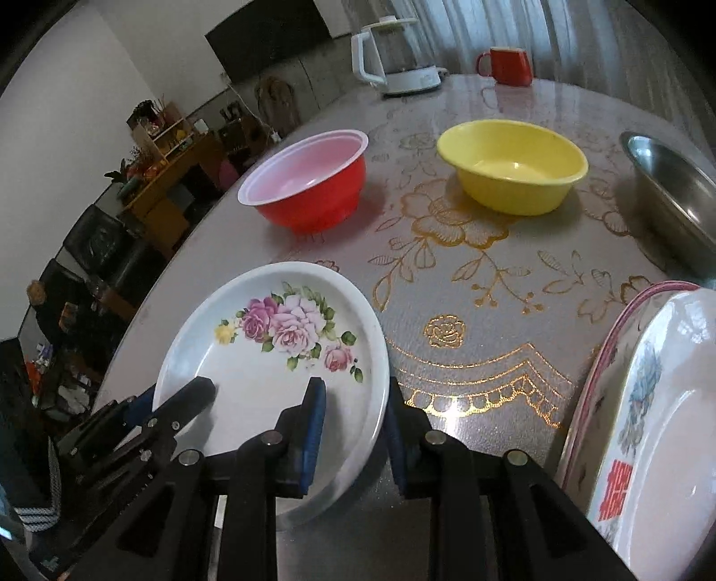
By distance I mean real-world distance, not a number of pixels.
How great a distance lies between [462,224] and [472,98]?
0.376 meters

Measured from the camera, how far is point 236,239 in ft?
0.925

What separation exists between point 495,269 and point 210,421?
20.5 centimetres

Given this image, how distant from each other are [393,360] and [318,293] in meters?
0.058

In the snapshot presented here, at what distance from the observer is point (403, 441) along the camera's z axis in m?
0.077

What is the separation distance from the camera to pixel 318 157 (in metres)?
0.247

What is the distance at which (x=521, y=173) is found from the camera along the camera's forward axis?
0.626 ft

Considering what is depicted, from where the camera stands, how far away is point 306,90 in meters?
1.565

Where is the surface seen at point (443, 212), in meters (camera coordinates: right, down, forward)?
(0.071, -0.078, 0.198)

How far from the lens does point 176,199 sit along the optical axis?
2.301 metres

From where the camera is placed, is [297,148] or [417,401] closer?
[417,401]

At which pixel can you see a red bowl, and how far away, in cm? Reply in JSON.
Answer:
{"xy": [308, 187], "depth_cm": 17.8}

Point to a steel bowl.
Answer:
(670, 197)

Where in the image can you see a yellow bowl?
(514, 174)

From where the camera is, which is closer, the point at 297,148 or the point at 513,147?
the point at 513,147

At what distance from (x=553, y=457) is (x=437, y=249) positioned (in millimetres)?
148

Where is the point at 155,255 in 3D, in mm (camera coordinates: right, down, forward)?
(-1808, -516, 2001)

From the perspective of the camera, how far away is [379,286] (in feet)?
0.586

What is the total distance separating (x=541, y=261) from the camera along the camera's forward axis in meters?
0.147

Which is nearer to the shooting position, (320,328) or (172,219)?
(320,328)
